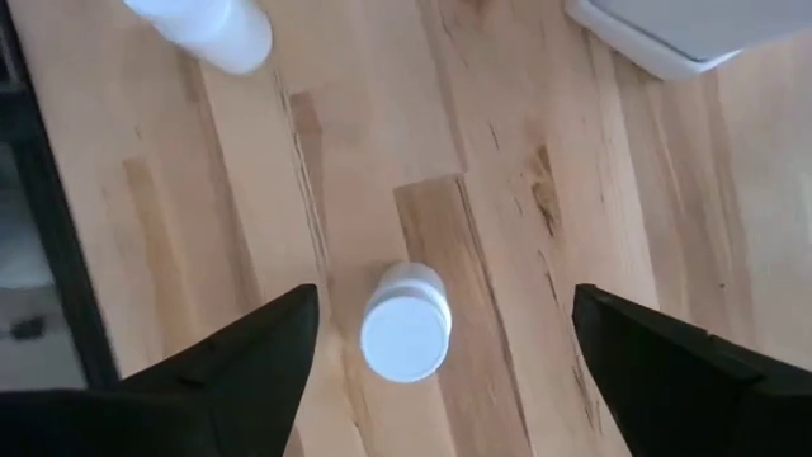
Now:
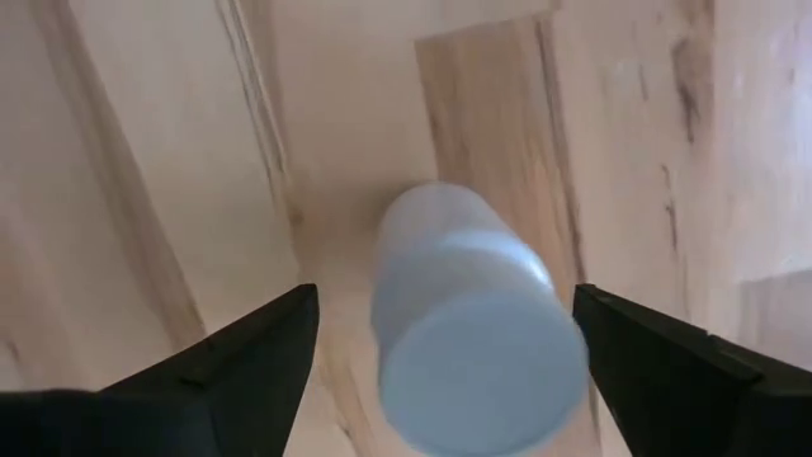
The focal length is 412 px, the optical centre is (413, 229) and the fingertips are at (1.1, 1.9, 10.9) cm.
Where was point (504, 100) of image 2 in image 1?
[442, 218]
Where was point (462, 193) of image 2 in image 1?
[420, 266]
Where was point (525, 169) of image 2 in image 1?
[457, 254]
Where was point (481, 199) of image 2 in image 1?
[432, 271]
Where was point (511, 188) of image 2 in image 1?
[450, 265]
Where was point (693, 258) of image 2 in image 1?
[568, 305]
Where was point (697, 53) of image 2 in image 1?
[546, 190]
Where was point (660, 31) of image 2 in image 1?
[523, 180]
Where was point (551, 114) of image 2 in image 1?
[469, 225]
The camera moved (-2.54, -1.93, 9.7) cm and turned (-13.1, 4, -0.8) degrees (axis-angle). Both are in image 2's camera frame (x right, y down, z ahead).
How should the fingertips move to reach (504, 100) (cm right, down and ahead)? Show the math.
Same point in image 1: (442, 218)
Lens distortion: small
Corrected for the turn = (442, 218) rotated by (13.1, -4, 0.8) degrees = (414, 122)
Shift in x = 414 - 504 = -90 px
Pixels from centre = 414 - 413 = 1 px
Depth = (focal length × move right - pixels from centre × move ahead) / shift = (412 × (-2.54) - 1 × 9.7) / (-90) = (-1046.48 - 9.7) / (-90) = -1056.18 / (-90) = 11.7 cm
Right of the camera = (x - centre x) × depth / focal length = (504 - 413) × 11.7 / 412 = 2.6 cm
Down from the camera = (y - centre y) × depth / focal length = (100 - 229) × 11.7 / 412 = -3.7 cm
Offset = (right, down, depth) - fingertips = (2.6, -3.7, 11.7) - (1.1, 1.9, 10.9) = (1.5, -5.6, 0.8) cm
Is that point where the fingertips would close? no
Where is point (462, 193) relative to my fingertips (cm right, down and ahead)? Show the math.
Same point in image 1: (420, 266)
Lens distortion: small
Corrected for the turn = (420, 266) rotated by (13.1, -4, 0.8) degrees = (391, 171)
Shift in x = 391 - 462 = -71 px
Pixels from centre = 391 - 413 = -22 px
Depth = (focal length × move right - pixels from centre × move ahead) / shift = (412 × (-2.54) - (-22) × 9.7) / (-71) = (-1046.48 - (-213.4)) / (-71) = -833.08 / (-71) = 11.7 cm
Right of the camera = (x - centre x) × depth / focal length = (462 - 413) × 11.7 / 412 = 1.4 cm
Down from the camera = (y - centre y) × depth / focal length = (193 - 229) × 11.7 / 412 = -1.0 cm
Offset = (right, down, depth) - fingertips = (1.4, -1.0, 11.7) - (1.1, 1.9, 10.9) = (0.3, -2.9, 0.8) cm
Is that point where the fingertips would close? no
